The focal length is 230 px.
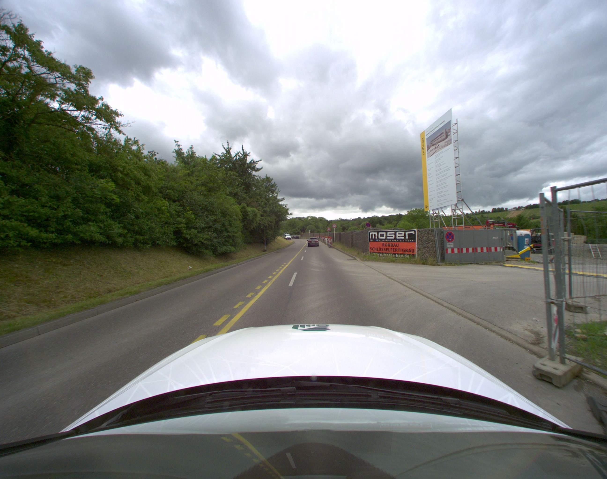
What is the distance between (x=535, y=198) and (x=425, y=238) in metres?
10.7

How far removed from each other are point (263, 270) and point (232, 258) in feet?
22.6

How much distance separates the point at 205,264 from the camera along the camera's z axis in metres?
13.0

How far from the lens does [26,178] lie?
6233 millimetres

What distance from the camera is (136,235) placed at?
964 centimetres

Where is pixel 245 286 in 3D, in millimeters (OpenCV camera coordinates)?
(-2058, 1574, 7472)

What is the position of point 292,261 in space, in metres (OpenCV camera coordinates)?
(-1.06, 1.58, 15.47)

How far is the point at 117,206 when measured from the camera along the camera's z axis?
8875mm

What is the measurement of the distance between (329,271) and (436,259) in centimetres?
608

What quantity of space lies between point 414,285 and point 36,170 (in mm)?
12141

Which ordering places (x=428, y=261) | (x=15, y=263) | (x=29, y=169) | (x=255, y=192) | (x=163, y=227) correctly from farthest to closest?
(x=255, y=192), (x=428, y=261), (x=163, y=227), (x=29, y=169), (x=15, y=263)

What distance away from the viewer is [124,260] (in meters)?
8.60

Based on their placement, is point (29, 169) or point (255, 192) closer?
point (29, 169)

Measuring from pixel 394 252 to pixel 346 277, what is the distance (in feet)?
22.0

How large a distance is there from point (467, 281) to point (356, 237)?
13037mm

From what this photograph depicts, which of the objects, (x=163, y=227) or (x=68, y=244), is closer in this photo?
(x=68, y=244)

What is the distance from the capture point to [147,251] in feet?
33.5

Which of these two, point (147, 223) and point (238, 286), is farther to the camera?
point (147, 223)

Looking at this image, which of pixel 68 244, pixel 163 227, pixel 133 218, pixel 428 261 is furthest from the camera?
pixel 428 261

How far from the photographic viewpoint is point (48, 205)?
6.32m

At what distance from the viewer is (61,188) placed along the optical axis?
683 centimetres

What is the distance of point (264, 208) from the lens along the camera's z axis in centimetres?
2765

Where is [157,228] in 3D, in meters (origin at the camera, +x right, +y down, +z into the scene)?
(-6.57, -0.42, 9.90)
